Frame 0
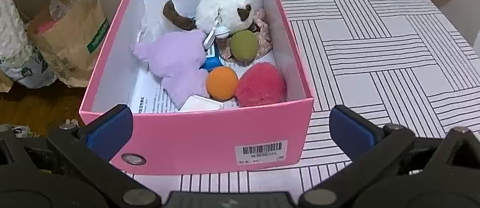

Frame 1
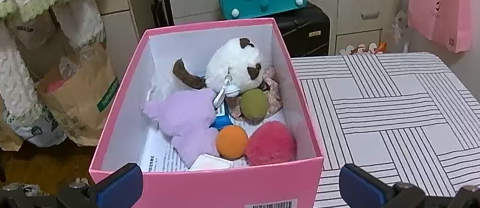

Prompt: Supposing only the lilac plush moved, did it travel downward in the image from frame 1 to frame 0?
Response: no

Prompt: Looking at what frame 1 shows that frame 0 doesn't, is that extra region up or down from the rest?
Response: up

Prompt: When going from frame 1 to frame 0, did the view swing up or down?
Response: down

